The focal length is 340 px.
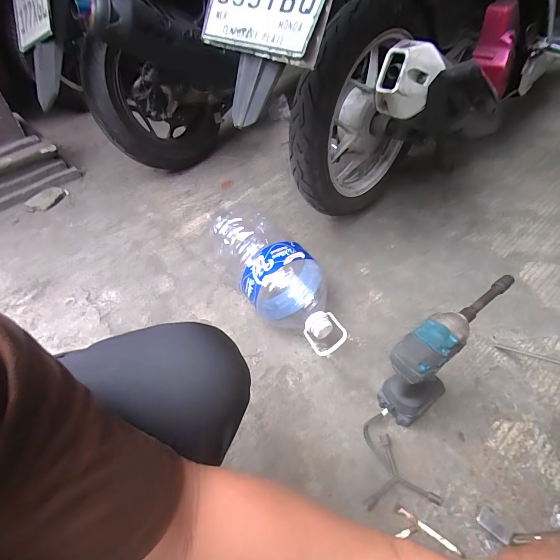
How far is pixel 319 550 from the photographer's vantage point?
0.832ft

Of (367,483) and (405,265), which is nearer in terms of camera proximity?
(367,483)

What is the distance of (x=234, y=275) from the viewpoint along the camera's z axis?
90.8 cm

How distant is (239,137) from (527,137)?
44.96 inches

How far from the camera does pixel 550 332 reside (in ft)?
2.385

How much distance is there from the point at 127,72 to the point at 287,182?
654mm

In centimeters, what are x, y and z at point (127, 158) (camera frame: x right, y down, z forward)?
(-59.1, -47.0, 131.3)

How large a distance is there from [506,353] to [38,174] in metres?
1.565

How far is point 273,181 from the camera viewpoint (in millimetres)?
1225

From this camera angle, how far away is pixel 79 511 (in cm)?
19.9

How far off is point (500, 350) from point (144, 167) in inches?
50.89

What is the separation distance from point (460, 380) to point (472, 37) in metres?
0.789

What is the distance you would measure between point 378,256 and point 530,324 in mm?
373

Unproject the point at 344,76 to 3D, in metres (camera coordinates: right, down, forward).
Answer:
(0.132, -0.421, 0.700)

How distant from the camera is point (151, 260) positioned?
1.001 metres

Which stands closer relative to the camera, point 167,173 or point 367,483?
point 367,483

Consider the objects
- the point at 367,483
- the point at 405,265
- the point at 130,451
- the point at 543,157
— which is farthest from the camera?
the point at 543,157

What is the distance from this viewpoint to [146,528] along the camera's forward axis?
0.222 m

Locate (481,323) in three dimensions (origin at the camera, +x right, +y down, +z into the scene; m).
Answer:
(0.446, 0.097, 0.750)

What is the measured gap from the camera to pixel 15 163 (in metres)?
1.207

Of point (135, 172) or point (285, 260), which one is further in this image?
point (135, 172)

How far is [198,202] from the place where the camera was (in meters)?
1.177

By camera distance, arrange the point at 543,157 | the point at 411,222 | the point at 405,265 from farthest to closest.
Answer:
the point at 543,157 → the point at 411,222 → the point at 405,265
